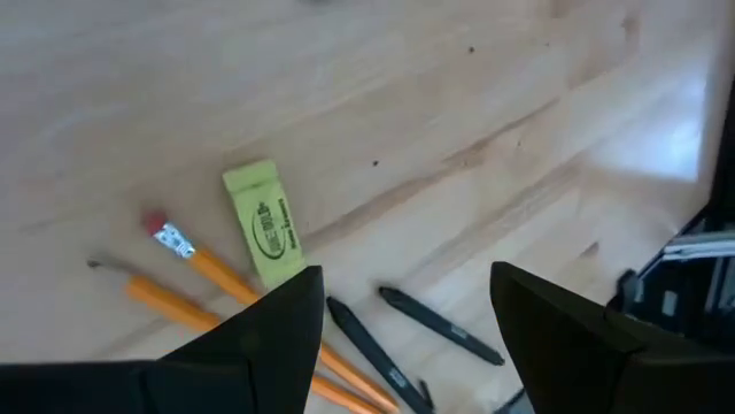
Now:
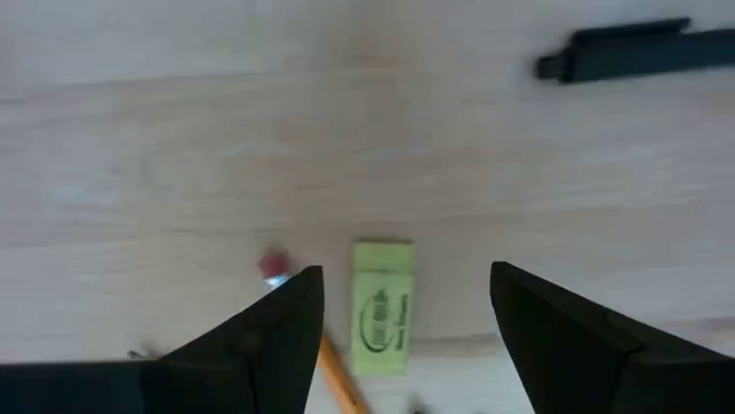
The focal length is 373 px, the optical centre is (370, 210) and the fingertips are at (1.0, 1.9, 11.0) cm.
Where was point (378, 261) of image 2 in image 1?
[248, 180]
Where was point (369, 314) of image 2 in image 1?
[258, 227]
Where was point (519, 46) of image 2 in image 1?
out of view
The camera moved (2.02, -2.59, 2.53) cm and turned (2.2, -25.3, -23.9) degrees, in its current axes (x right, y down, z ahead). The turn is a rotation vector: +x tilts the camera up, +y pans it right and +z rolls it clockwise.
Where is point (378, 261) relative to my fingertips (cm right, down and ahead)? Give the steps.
Match in image 1: (248, 180)
Lens distortion: small
Without the rotation = (248, 180) rotated by (-2.2, 25.3, 23.9) degrees = (431, 184)
Disparity in y = 184 - 261 = -77 px
Pixels from centre = 184 - 210 = -26 px
Depth = (focal length * move down - pixels from centre * move ahead) / disparity = (373 * (-2.59) - (-26) * 2.53) / (-77) = (-966.07 - (-65.78)) / (-77) = -900.29 / (-77) = 11.7 cm
Right of the camera = (x - centre x) * depth / focal length = (378 - 370) * 11.7 / 373 = 0.3 cm
Down from the camera = (y - centre y) * depth / focal length = (261 - 210) * 11.7 / 373 = 1.6 cm
Offset = (right, down, depth) - fingertips = (0.3, 1.6, 11.7) - (1.0, 1.9, 11.0) = (-0.7, -0.3, 0.7) cm
Between the fingers? maybe
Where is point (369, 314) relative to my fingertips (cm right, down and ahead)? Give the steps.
Match in image 1: (258, 227)
Lens distortion: small
Without the rotation = (258, 227) rotated by (-2.2, 25.3, 23.9) degrees = (421, 229)
Disparity in y = 229 - 314 = -85 px
Pixels from centre = 229 - 210 = 19 px
Depth = (focal length * move down - pixels from centre * move ahead) / disparity = (373 * (-2.59) - 19 * 2.53) / (-85) = (-966.07 - 48.07) / (-85) = -1014.14 / (-85) = 11.9 cm
Right of the camera = (x - centre x) * depth / focal length = (369 - 370) * 11.9 / 373 = 0.0 cm
Down from the camera = (y - centre y) * depth / focal length = (314 - 210) * 11.9 / 373 = 3.3 cm
Offset = (right, down, depth) - fingertips = (0.0, 3.3, 11.9) - (1.0, 1.9, 11.0) = (-1.0, 1.4, 0.9) cm
Between the fingers? maybe
